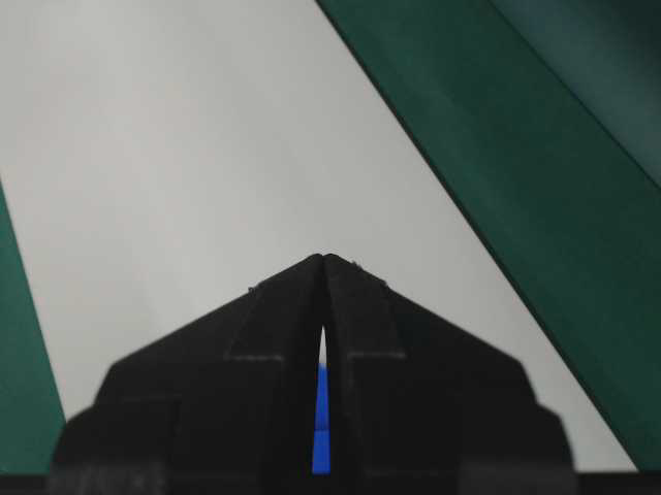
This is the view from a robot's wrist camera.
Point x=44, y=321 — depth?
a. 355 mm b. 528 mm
a. 355 mm
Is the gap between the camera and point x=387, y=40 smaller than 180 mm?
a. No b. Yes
a. No
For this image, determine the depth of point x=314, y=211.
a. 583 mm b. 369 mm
b. 369 mm
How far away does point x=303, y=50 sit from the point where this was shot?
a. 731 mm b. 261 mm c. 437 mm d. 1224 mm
c. 437 mm
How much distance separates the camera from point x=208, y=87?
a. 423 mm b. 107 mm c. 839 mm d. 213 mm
a. 423 mm
